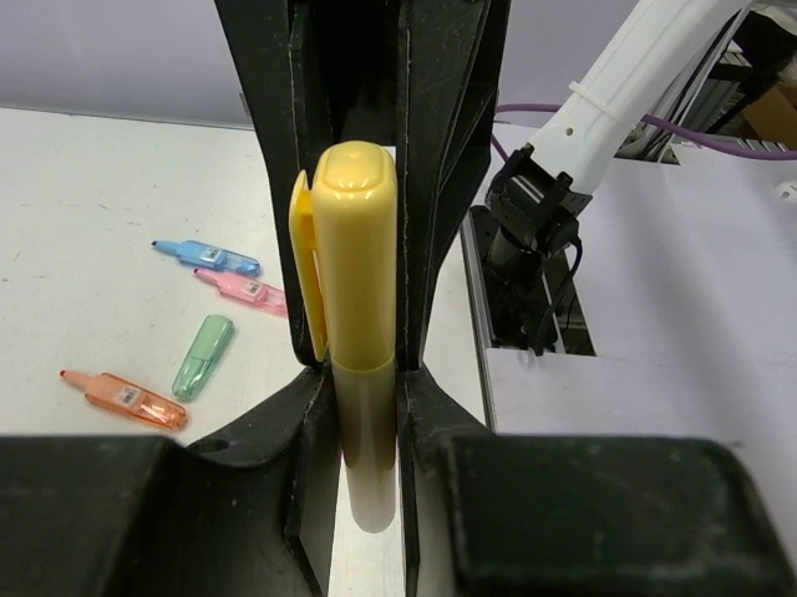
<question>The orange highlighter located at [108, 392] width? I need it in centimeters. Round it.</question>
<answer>Roughly 3 cm</answer>
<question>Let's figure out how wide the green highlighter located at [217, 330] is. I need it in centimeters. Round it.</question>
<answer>Roughly 3 cm</answer>
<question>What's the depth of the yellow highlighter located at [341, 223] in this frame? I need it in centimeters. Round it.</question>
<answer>Roughly 8 cm</answer>
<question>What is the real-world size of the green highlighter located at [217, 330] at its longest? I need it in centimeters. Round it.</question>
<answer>Roughly 8 cm</answer>
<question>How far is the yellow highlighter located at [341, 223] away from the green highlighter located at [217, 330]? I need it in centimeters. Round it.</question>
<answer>Roughly 41 cm</answer>
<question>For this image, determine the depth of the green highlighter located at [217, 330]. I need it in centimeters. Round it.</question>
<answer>Roughly 46 cm</answer>
